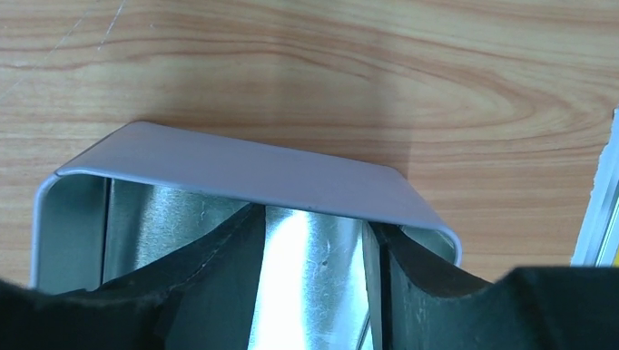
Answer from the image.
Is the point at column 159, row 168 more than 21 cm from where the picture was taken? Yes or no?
no
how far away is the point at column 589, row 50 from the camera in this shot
roughly 14.7 cm
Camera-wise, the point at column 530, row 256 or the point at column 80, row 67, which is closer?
the point at column 80, row 67
